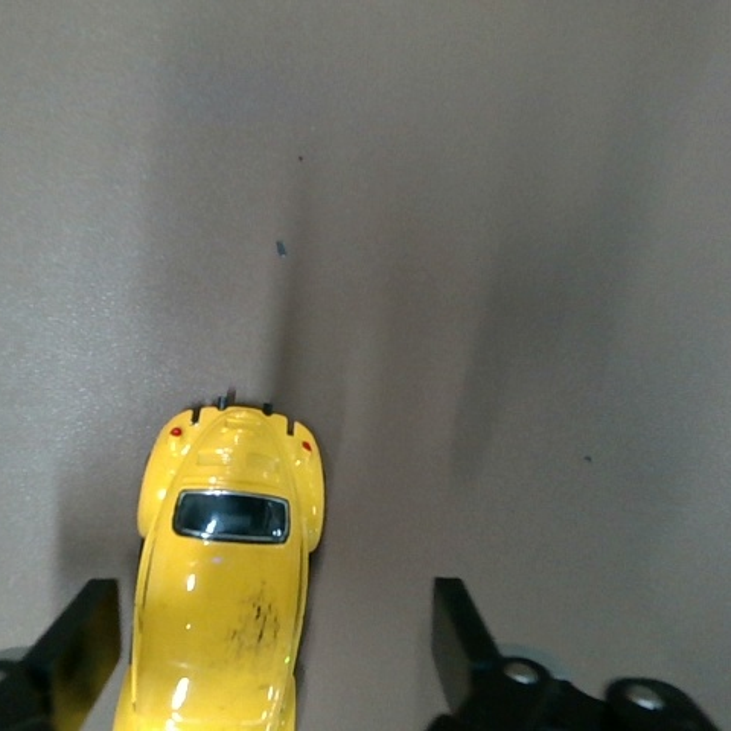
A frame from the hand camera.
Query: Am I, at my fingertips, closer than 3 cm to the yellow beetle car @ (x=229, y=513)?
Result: No.
